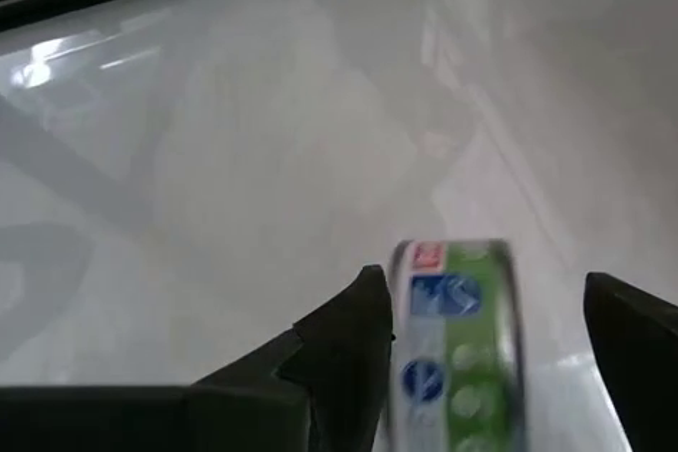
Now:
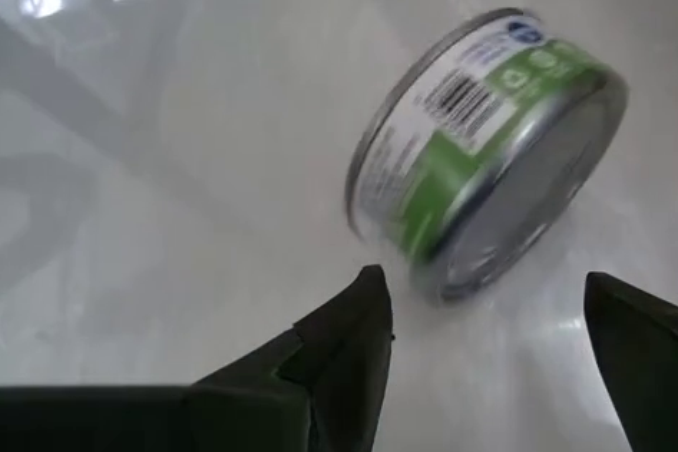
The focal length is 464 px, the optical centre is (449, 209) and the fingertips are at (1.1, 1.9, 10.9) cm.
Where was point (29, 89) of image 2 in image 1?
[23, 155]
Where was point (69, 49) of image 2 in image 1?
[57, 116]
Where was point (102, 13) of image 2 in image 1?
[91, 81]
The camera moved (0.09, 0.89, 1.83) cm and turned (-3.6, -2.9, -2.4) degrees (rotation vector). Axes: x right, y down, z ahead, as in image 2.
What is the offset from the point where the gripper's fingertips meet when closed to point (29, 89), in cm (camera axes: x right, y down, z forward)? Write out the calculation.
Match in image 1: (23, 155)
Lens distortion: small
Corrected for the turn = (23, 155) rotated by (3.6, 2.9, 2.4) degrees = (63, 111)
Shift in x = 63 − 29 = 34 px
Pixels from centre = 63 − 449 = -386 px
Depth = (focal length × move right − pixels from centre × move ahead) ÷ shift = (464 × 0.09 − (-386) × 1.83) ÷ 34 = (41.76 − (-706.38)) ÷ 34 = 748.14 ÷ 34 = 22.0 cm
Right of the camera ≈ -20.2 cm
Down from the camera ≈ -5.7 cm
Offset = (right, down, depth) − fingertips = (-20.2, -5.7, 22.0) − (1.1, 1.9, 10.9) = (-21.3, -7.6, 11.1) cm
Between the fingers? no
